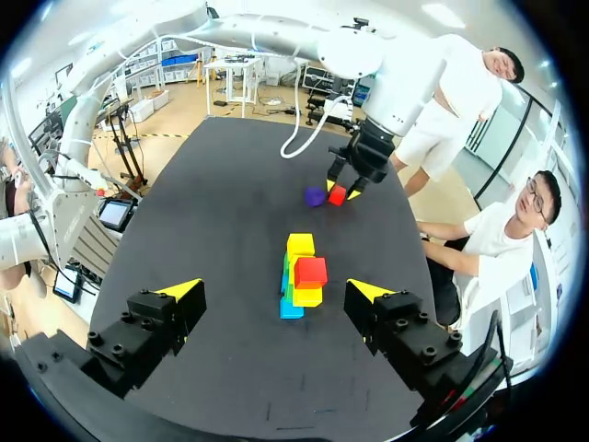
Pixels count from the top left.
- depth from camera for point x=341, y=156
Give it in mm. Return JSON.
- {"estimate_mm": 360}
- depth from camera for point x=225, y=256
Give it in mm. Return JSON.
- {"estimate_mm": 321}
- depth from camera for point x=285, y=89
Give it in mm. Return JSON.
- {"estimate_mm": 3035}
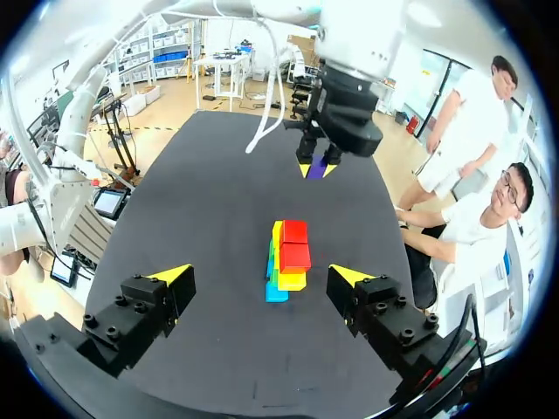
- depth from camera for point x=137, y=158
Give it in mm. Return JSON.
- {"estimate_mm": 1450}
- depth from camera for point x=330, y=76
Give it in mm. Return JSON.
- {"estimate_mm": 167}
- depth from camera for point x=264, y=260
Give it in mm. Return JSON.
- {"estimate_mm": 312}
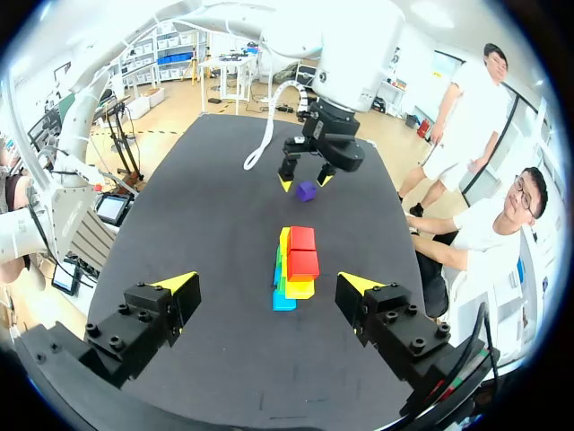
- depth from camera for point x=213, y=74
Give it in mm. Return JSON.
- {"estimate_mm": 2897}
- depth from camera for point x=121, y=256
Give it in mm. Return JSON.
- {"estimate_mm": 273}
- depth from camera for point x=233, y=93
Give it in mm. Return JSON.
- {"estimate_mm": 2488}
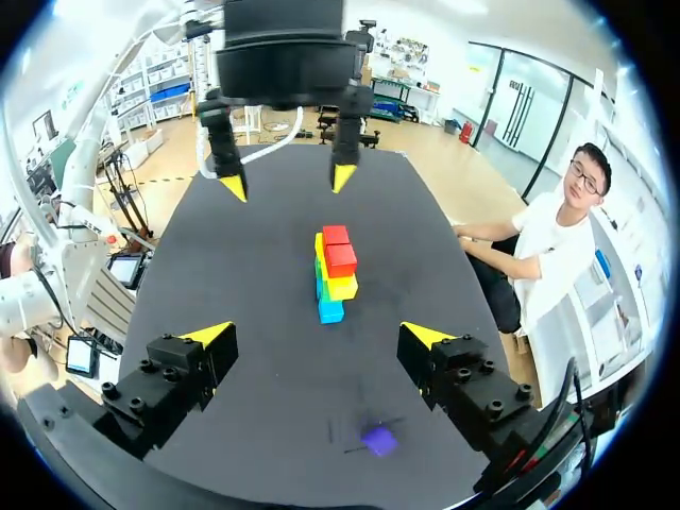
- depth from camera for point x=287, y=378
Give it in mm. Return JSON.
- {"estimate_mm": 263}
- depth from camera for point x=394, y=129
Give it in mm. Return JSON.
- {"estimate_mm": 3012}
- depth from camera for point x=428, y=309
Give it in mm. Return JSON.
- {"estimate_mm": 347}
